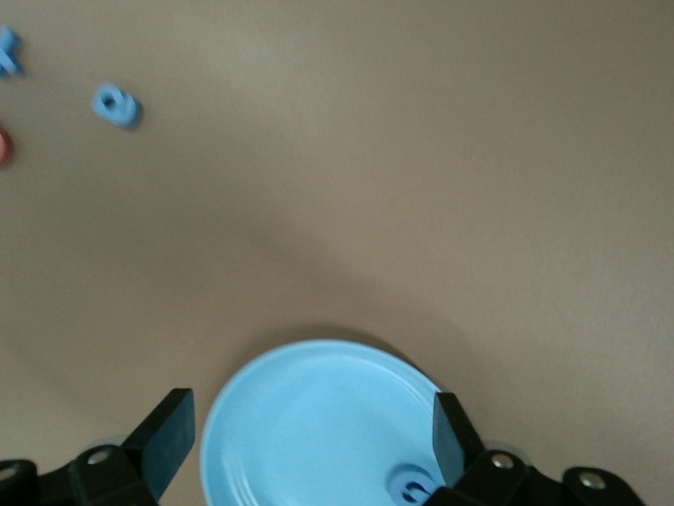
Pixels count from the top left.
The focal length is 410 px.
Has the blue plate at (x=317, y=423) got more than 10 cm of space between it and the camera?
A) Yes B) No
A)
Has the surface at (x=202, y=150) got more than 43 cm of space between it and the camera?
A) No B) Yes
A)
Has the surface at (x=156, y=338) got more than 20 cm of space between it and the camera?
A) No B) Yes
B)
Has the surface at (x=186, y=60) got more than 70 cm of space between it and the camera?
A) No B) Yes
A)
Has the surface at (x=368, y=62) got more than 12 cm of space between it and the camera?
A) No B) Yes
B)
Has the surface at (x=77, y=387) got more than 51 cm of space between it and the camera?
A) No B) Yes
A)
